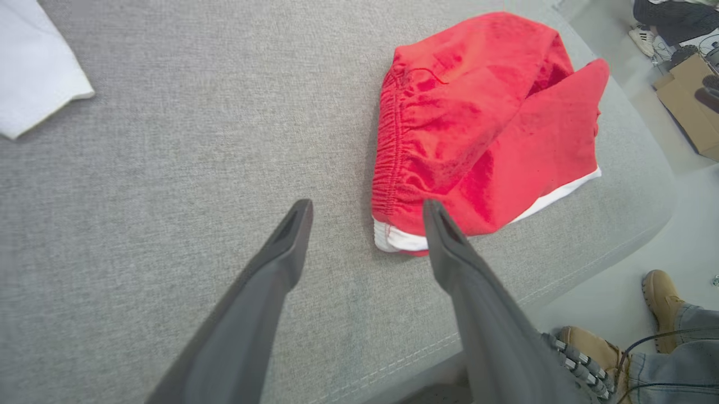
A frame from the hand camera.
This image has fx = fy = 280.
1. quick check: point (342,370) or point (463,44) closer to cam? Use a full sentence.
Between point (463,44) and point (342,370), the nearer to the camera turns out to be point (342,370).
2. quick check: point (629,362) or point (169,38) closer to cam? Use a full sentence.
Depth-wise, of point (629,362) and point (169,38), the nearer is point (169,38).
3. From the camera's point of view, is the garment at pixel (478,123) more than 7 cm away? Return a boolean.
true
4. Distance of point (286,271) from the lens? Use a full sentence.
The camera sees point (286,271) at a depth of 7.9 cm.
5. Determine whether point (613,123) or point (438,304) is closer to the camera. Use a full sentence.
Of point (613,123) and point (438,304), the one in front from the camera's view is point (438,304).
